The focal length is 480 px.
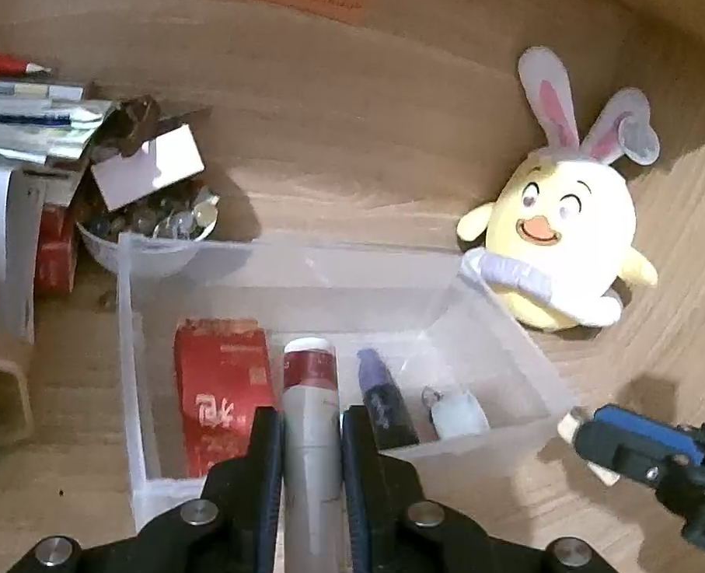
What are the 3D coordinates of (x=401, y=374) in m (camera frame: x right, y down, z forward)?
(0.037, 0.066, 0.356)

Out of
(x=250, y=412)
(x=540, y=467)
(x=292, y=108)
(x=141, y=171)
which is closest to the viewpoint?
(x=250, y=412)

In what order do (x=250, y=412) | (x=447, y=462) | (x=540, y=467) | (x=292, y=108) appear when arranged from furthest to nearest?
1. (x=292, y=108)
2. (x=540, y=467)
3. (x=250, y=412)
4. (x=447, y=462)

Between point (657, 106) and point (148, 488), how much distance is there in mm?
554

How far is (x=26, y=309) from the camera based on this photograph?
25.0 cm

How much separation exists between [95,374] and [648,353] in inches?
19.88

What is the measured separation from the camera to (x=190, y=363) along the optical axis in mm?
262

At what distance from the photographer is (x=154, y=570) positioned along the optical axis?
2.30 inches

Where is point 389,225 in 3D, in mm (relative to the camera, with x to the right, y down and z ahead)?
(38, -63, 497)

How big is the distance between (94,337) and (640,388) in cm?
51.3

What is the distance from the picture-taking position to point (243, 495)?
3.25 inches

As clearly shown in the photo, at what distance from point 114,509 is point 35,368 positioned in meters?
0.109

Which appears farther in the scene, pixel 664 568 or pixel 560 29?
pixel 560 29

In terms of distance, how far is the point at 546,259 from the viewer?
412mm

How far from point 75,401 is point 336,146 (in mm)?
300

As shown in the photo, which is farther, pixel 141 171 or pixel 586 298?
pixel 586 298

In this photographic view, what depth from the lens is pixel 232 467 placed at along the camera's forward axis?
0.298ft

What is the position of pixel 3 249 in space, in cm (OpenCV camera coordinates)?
(-17.0, -2.0, 18.8)

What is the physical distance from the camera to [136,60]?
303 millimetres

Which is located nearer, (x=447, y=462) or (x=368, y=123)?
(x=447, y=462)

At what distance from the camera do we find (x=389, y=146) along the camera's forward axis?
1.432 feet

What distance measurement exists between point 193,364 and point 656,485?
24.4 centimetres

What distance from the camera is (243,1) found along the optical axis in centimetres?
30.6
